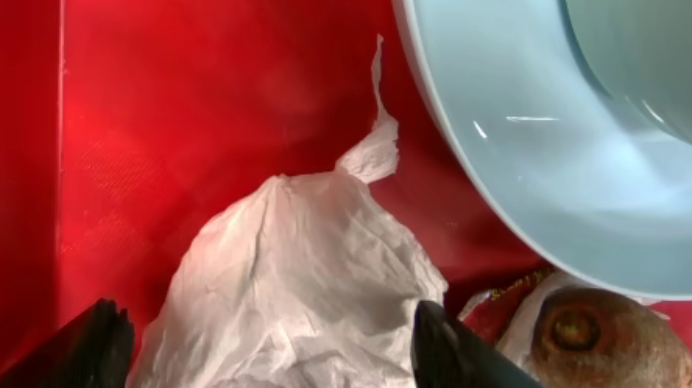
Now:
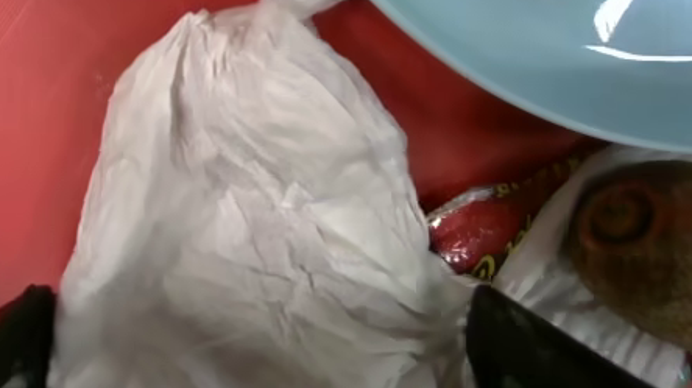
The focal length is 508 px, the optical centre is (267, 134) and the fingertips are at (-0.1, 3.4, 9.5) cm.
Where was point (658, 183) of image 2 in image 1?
[604, 310]
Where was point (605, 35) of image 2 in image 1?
[577, 188]
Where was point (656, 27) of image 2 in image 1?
[606, 187]
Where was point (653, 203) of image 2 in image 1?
[600, 325]
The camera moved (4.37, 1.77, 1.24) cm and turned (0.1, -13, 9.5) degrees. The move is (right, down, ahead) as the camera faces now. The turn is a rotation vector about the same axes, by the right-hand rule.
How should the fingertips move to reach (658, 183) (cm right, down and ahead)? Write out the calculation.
Match in image 1: (604, 310)
Lens distortion: small
Without the rotation = (604, 310) rotated by (-0.1, 13, -9.5) degrees = (837, 268)
Shift in x = 837 − 658 = 179 px
Pixels from centre = 837 − 267 = 570 px
Depth = (focal length × move right − pixels from centre × move ahead) / shift = (508 × 4.37 − 570 × 1.24) / 179 = (2219.96 − 706.8) / 179 = 1513.16 / 179 = 8.5 cm
Right of the camera = (x − centre x) × depth / focal length = (658 − 267) × 8.5 / 508 = 6.5 cm
Down from the camera = (y − centre y) × depth / focal length = (183 − 134) × 8.5 / 508 = 0.8 cm
Offset = (right, down, depth) − fingertips = (6.5, 0.8, 8.5) − (-0.1, 3.4, 9.5) = (6.6, -2.6, -1.0) cm
Between the fingers? no
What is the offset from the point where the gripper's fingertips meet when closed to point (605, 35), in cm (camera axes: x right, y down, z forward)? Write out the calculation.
Match in image 1: (577, 188)
Lens distortion: small
Without the rotation = (577, 188) rotated by (-0.1, 13, -9.5) degrees = (770, 127)
Shift in x = 770 − 605 = 165 px
Pixels from centre = 770 − 267 = 503 px
Depth = (focal length × move right − pixels from centre × move ahead) / shift = (508 × 4.37 − 503 × 1.24) / 165 = (2219.96 − 623.72) / 165 = 1596.24 / 165 = 9.7 cm
Right of the camera = (x − centre x) × depth / focal length = (605 − 267) × 9.7 / 508 = 6.5 cm
Down from the camera = (y − centre y) × depth / focal length = (35 − 134) × 9.7 / 508 = -1.9 cm
Offset = (right, down, depth) − fingertips = (6.5, -1.9, 9.7) − (-0.1, 3.4, 9.5) = (6.6, -5.3, 0.2) cm
Between the fingers? no
